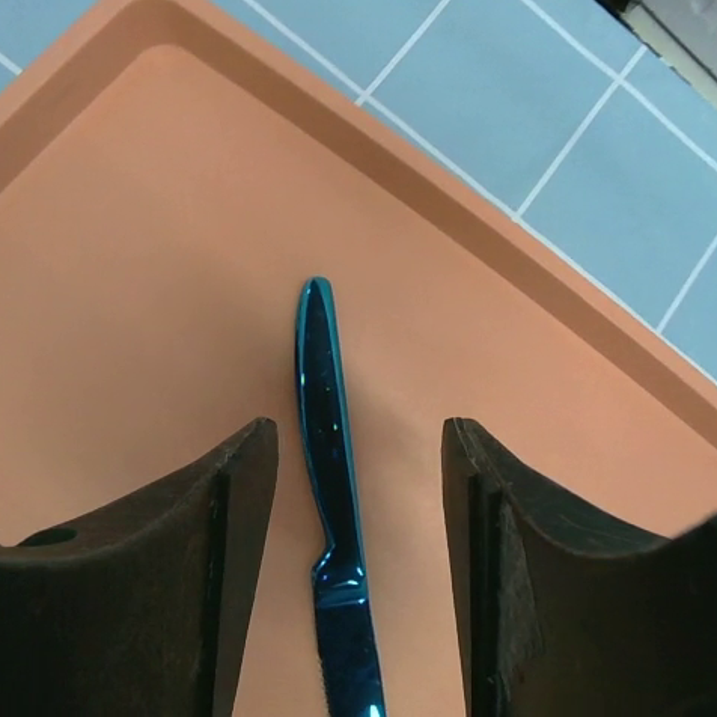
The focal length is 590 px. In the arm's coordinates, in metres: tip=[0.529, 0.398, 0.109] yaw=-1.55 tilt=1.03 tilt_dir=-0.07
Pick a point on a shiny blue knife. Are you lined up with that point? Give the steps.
Shiny blue knife: at (341, 597)
Where the gripper would land if lowered vertically: (338, 433)
Error right in the picture ≈ 0.002 m
Error up in the picture ≈ -0.056 m
Picture right, in the arm's axes = (cos(yaw), sin(yaw)) = (cos(-1.55), sin(-1.55)) = (0.021, -1.000)
Picture up, in the arm's axes = (-sin(yaw), cos(yaw)) = (1.000, 0.021)
Move = error right × picture right + error up × picture up = 0.002 × (0.021, -1.000) + (-0.056) × (1.000, 0.021) = (-0.056, -0.003) m
New position = tip + move = (0.529, 0.398) + (-0.056, -0.003) = (0.473, 0.395) m
Distance to move = √((-0.056)² + (-0.003)²) = 0.056 m
Lined up (within 0.02 m)? 0.056 ≥ 0.02, so no
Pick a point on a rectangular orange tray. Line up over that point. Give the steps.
Rectangular orange tray: at (121, 234)
Where the gripper would land if lowered vertically: (338, 433)
Error right in the picture ≈ -0.077 m
Error up in the picture ≈ 0.070 m
Picture right, in the arm's axes = (cos(yaw), sin(yaw)) = (cos(-1.55), sin(-1.55)) = (0.021, -1.000)
Picture up, in the arm's axes = (-sin(yaw), cos(yaw)) = (1.000, 0.021)
Move = error right × picture right + error up × picture up = -0.077 × (0.021, -1.000) + 0.070 × (1.000, 0.021) = (0.068, 0.078) m
New position = tip + move = (0.529, 0.398) + (0.068, 0.078) = (0.597, 0.476) m
Distance to move = √(0.068² + 0.078²) = 0.103 m
Lined up already (within 0.02 m)? 0.103 ≥ 0.02, so no
